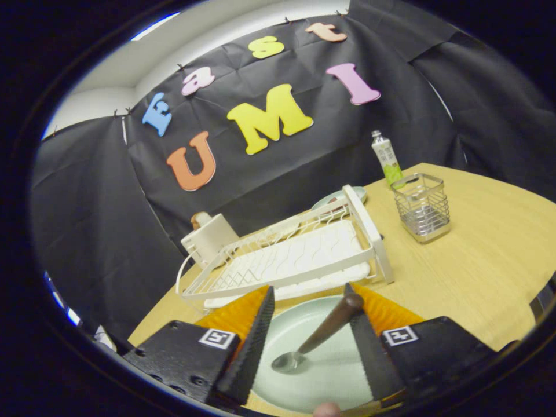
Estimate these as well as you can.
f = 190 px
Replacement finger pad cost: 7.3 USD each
Q: Seen from the camera, which is farther off, the point @ 387,156 or the black cloth wall @ 291,168?
A: The black cloth wall.
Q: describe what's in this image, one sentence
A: A fisheye view of a gripper holding a spoon with a brown handle over a pale plate, with a white dish rack, a wire basket and a bottle on a wooden table in front of a black cloth with colorful letters.
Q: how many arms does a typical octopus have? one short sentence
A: An octopus typically has eight arms.
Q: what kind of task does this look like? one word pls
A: Dishes
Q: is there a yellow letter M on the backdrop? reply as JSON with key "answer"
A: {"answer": "yes"}
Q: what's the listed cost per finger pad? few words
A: 7.3 USD each
